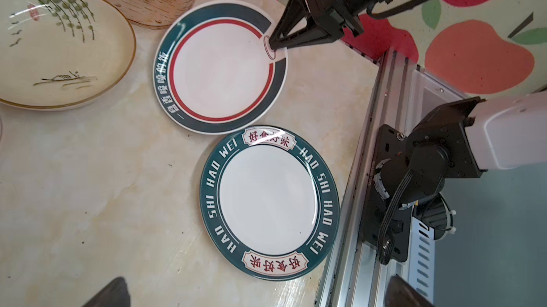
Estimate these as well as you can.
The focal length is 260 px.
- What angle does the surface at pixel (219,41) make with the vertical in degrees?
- 63 degrees
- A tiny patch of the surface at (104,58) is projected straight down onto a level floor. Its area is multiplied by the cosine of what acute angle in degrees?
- 2 degrees
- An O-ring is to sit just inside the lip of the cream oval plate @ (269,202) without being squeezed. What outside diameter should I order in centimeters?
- 16.4 centimeters
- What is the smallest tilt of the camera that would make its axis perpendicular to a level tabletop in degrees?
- 32 degrees
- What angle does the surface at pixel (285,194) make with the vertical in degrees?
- 89 degrees
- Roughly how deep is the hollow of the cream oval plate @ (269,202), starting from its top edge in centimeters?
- 1.2 centimeters
